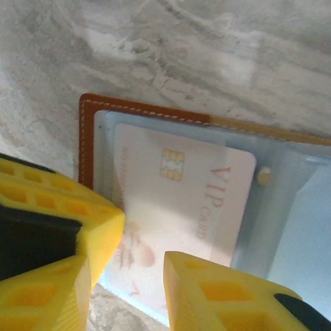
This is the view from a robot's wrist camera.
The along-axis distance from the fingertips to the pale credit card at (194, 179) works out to 1.9 centimeters.
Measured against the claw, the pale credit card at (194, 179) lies right.
